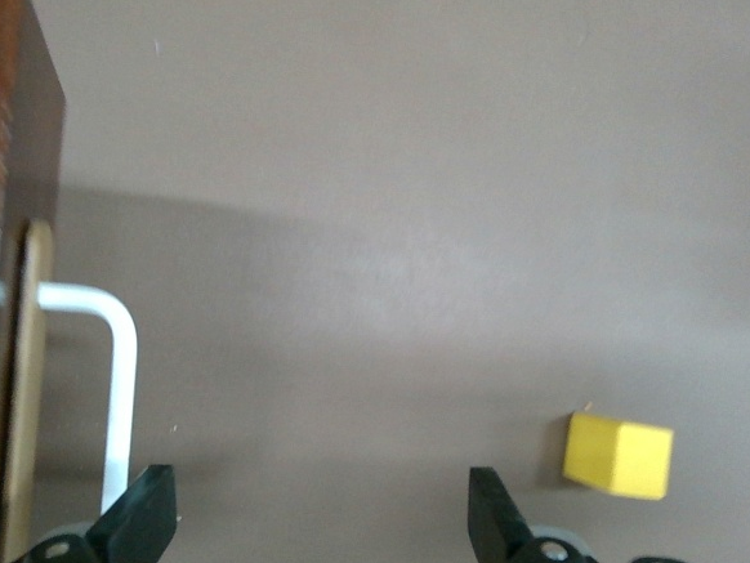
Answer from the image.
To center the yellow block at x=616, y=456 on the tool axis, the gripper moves 19.1 centimetres right and 5.8 centimetres down.
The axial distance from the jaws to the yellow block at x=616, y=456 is 17.3 centimetres.
